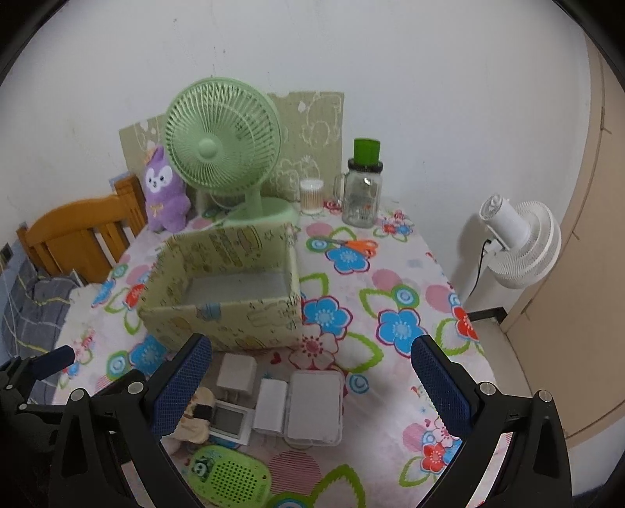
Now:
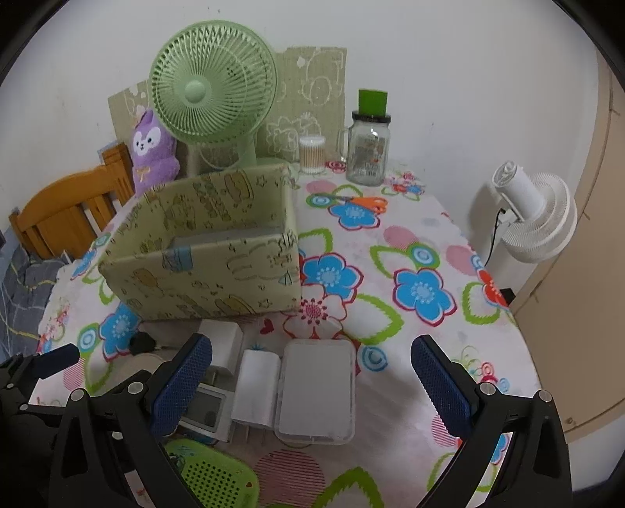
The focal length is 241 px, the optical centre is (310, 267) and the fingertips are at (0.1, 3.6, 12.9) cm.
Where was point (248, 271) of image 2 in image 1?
[263, 321]
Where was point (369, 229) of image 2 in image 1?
[360, 273]
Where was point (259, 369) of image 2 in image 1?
[272, 392]
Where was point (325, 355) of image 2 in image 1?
[321, 381]
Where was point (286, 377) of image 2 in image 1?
[292, 397]
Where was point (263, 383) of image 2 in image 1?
[275, 402]
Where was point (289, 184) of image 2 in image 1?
[293, 243]
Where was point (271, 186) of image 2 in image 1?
[277, 240]
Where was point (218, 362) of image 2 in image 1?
[240, 386]
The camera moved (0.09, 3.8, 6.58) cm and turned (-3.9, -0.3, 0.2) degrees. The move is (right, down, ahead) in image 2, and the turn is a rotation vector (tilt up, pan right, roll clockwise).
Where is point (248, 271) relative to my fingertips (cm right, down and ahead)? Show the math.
Same point in image 1: (263, 321)
Lens distortion: small
Without the rotation = (263, 321) rotated by (3.9, 0.3, -0.2) degrees = (265, 304)
Shift in y = 304 − 271 = 33 px
Pixels from centre = 304 − 267 = 37 px
Depth = (focal length × move down − pixels from centre × move ahead) / shift = (241 × 3.8 − 37 × 6.58) / 33 = (915.8 − 243.46) / 33 = 672.34 / 33 = 20.4 cm
Right of the camera ≈ -5.4 cm
Down from the camera ≈ 0.4 cm
From the fingertips = (right, down, depth) − fingertips = (-5.4, 0.4, 20.4) − (0.1, 3.6, 12.9) = (-5.5, -3.2, 7.5) cm
Is that point where the fingertips would close? no
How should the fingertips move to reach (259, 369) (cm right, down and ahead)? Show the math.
Same point in image 1: (272, 392)
Lens distortion: too large to triangulate
Depth ≈ 16.5 cm
Right of the camera ≈ -3.8 cm
Down from the camera ≈ 7.6 cm
From the fingertips = (right, down, depth) − fingertips = (-3.8, 7.6, 16.5) − (0.1, 3.6, 12.9) = (-3.9, 4.0, 3.6) cm
Is that point where the fingertips would close? no
